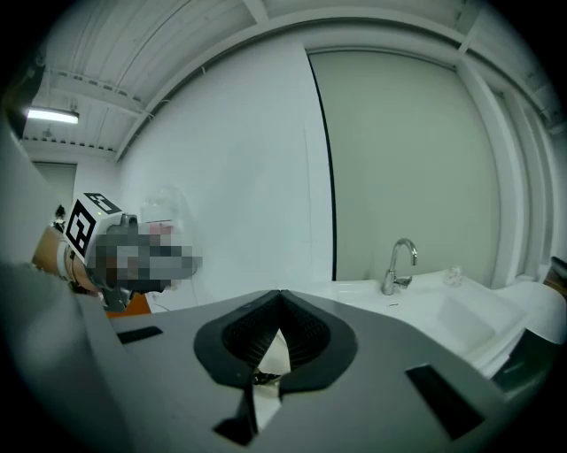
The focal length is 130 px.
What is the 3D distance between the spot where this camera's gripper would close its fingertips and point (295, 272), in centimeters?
56.3

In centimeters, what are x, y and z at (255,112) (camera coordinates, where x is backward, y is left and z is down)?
(-65.7, 16.5, -68.0)

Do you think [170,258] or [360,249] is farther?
[360,249]

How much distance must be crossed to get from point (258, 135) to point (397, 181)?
825mm

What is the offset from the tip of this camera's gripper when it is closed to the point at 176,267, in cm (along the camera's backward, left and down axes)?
(-2.5, 12.0, -0.3)

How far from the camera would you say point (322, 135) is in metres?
0.56

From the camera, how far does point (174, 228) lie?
2.746 ft

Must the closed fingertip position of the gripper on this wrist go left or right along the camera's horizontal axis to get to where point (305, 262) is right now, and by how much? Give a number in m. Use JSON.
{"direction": "right", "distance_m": 0.112}

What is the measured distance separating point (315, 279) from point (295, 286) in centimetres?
11.0

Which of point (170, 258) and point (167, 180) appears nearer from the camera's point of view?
point (170, 258)

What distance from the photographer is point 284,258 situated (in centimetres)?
64.9

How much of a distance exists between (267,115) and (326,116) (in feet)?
1.24

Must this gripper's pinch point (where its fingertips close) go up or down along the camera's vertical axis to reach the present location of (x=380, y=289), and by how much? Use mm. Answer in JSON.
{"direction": "down", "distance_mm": 244}

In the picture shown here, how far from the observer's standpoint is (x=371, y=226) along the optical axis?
65.9 cm

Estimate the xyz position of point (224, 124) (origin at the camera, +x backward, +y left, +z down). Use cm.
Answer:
(-73.0, 39.2, -68.0)

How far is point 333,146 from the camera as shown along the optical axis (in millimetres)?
698

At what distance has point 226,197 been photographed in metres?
0.74

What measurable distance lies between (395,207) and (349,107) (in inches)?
27.17

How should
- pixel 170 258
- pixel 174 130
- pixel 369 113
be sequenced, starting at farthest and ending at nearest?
pixel 174 130 > pixel 369 113 > pixel 170 258

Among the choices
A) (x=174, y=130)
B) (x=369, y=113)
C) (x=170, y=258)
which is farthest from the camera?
(x=174, y=130)

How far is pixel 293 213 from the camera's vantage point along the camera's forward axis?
62.4cm

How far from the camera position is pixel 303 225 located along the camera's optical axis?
2.009ft

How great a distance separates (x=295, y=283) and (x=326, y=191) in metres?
0.47

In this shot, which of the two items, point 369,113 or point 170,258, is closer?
point 170,258

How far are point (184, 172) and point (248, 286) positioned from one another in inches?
37.93

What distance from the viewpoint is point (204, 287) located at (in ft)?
2.80

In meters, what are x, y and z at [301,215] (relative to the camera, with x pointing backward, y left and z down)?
(-0.613, -0.086, -0.047)
